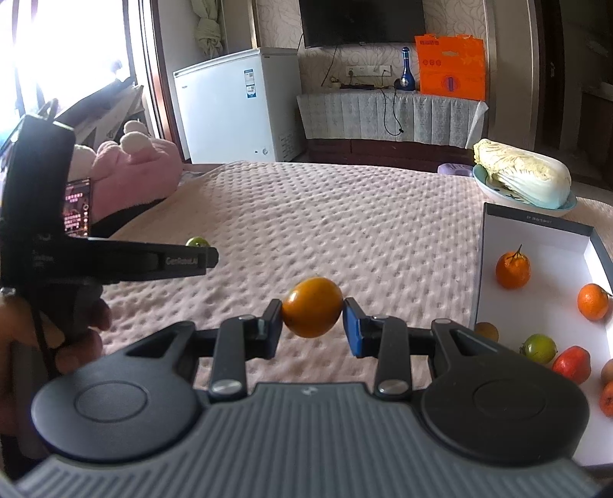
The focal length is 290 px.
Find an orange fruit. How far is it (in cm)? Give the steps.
Location: (312, 306)
Edge pixels: (290, 330), (336, 284)
Size in the image = sqrt((336 - 290)^2 + (330 - 284)^2) = 65 px
Physical size ≈ 3.3 cm
Depth = focal length * physical size / size in the image = 290 * 3.3 / 65 = 14.7 cm
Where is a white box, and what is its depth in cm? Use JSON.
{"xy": [536, 245], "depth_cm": 28.1}
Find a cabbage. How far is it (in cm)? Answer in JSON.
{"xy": [523, 178], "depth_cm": 35.6}
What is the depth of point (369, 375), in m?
0.196
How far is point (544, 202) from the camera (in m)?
0.331
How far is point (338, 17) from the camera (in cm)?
164.3
